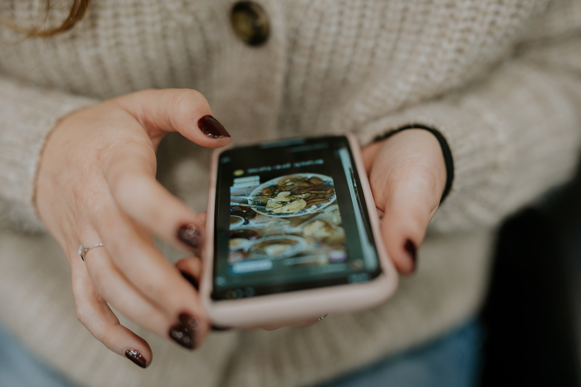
* **the pink phone case seen at x=297, y=299 breadth:** 7.5 centimeters
* **camera range to the pink phone case seen at x=297, y=299:** 17.4 centimeters
* **depth of the smartphone seen at x=291, y=234:** 20.1 centimeters
